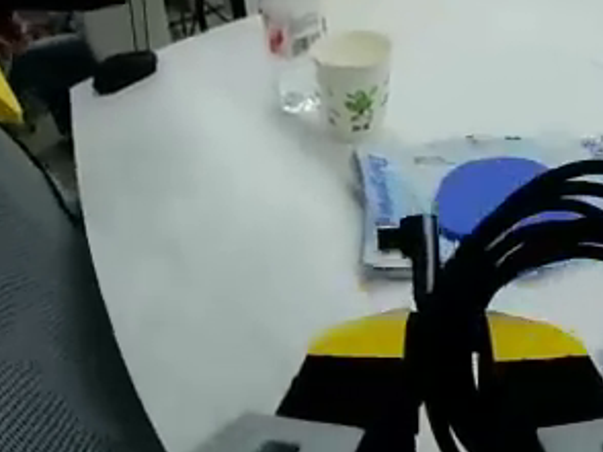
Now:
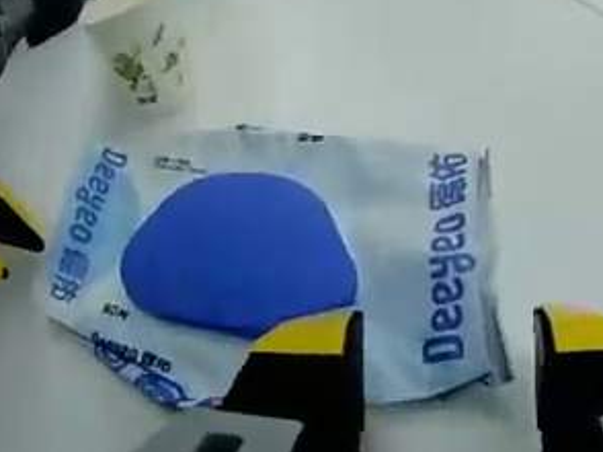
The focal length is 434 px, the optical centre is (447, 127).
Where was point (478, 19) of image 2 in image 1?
[544, 75]
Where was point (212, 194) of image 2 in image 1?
[480, 170]
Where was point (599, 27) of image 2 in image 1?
out of view
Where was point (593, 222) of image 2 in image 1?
out of view
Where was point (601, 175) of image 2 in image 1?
out of view
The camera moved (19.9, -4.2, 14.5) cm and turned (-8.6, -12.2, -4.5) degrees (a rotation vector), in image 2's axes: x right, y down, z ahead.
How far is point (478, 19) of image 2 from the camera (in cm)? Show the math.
Match in image 1: (544, 75)
Lens distortion: small
Corrected for the turn = (544, 75) rotated by (8.6, 12.2, 4.5) degrees = (659, 13)
Parallax in x = 659 - 478 = 181 px
Pixels from centre = 659 - 447 = 212 px
Depth = (focal length × move right - pixels from centre × move ahead) / parallax = (434 × 19.9 - 212 × 14.5) / 181 = (8636.6 - 3074) / 181 = 5562.6 / 181 = 30.7 cm
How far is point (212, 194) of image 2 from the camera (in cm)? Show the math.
Match in image 1: (480, 170)
Lens distortion: too large to triangulate
Estimated depth ≈ 17.6 cm
